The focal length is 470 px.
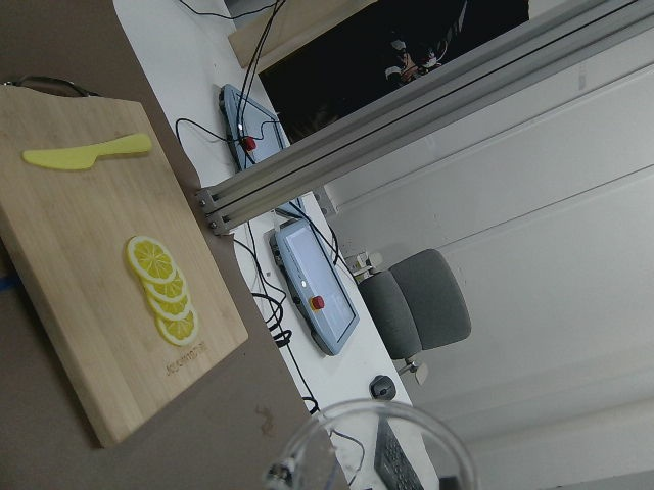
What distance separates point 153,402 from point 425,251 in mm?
1818

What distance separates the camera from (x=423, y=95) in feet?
1.721

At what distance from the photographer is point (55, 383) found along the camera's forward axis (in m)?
0.380

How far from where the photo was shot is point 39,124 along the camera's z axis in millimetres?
441

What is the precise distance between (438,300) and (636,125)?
1.186 metres

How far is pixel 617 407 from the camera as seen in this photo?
84.07 inches

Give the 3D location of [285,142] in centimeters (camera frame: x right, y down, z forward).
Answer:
(-11.5, -27.4, 127.9)

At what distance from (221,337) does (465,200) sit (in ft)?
6.777

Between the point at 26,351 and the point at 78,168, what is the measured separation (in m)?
0.181

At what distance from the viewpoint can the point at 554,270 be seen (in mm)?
2373

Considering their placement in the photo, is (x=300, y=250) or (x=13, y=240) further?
(x=300, y=250)

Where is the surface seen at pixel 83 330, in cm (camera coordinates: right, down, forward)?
(-20.8, 7.4, 40.1)

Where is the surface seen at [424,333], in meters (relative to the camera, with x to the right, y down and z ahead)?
(0.443, 0.414, 2.174)

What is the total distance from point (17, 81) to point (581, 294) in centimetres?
250.2

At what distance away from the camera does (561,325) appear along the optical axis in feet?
7.962

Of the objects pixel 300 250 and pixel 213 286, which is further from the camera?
pixel 300 250

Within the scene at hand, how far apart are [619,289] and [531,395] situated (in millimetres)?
725

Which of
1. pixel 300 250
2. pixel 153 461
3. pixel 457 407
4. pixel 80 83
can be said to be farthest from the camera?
pixel 457 407

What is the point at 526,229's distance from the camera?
2.363 metres

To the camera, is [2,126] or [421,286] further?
[421,286]

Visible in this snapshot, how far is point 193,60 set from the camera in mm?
1020

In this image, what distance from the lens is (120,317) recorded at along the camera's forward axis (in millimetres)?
439

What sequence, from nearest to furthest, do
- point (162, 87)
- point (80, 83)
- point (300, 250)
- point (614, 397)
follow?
1. point (80, 83)
2. point (162, 87)
3. point (300, 250)
4. point (614, 397)
